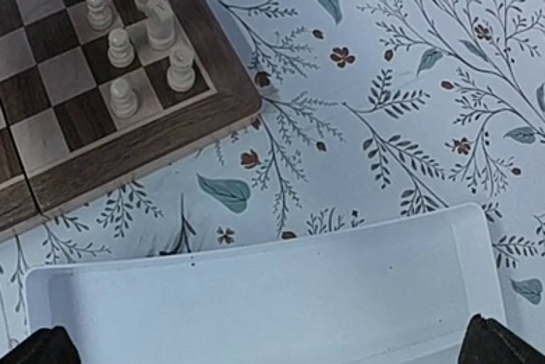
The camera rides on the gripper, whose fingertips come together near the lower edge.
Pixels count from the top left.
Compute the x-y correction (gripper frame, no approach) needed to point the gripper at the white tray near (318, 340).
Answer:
3 cm to the right and 14 cm down
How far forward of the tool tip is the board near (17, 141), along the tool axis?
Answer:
16 cm
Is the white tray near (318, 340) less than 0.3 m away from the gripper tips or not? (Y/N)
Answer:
Y
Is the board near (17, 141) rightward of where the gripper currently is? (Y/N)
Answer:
N
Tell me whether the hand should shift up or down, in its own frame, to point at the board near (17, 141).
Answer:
down
